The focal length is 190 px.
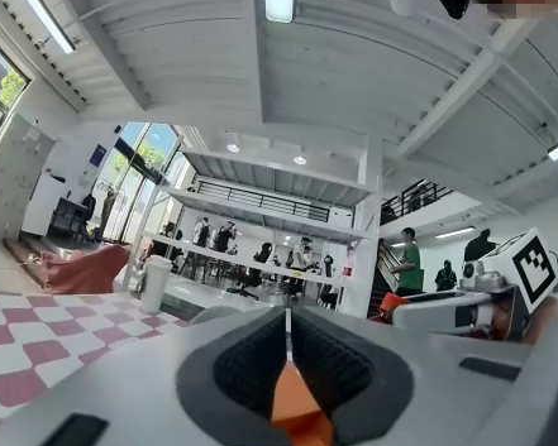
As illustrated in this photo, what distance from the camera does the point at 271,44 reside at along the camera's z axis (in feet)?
4.543

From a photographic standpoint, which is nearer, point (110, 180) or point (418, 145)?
point (418, 145)

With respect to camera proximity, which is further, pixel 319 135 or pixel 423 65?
pixel 319 135

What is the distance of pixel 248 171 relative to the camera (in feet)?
6.082

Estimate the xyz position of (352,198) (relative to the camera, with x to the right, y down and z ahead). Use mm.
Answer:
(775, -252, 1921)

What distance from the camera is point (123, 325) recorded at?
41.3 cm

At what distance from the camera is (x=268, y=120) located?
231.4 cm

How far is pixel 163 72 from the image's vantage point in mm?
1841

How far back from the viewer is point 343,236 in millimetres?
1777

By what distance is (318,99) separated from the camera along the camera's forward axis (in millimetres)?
1935

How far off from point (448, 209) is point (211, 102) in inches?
196.91

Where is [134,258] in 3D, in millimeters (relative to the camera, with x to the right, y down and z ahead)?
(-1243, 314, 1427)

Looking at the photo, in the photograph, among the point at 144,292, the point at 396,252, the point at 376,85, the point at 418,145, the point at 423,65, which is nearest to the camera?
the point at 144,292

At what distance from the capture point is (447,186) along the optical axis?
2.245m

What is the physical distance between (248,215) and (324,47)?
1.745m

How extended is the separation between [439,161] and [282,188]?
2422mm

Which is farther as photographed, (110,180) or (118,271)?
(110,180)

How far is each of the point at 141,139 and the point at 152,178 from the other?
1.441 m

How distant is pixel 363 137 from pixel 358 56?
3.643 feet

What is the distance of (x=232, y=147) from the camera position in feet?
24.963

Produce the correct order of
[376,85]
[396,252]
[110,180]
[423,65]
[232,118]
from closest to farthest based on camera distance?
[423,65]
[376,85]
[232,118]
[110,180]
[396,252]

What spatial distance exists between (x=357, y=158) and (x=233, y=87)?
6.158 feet

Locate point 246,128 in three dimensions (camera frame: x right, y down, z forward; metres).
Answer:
(-0.441, -1.250, 2.336)
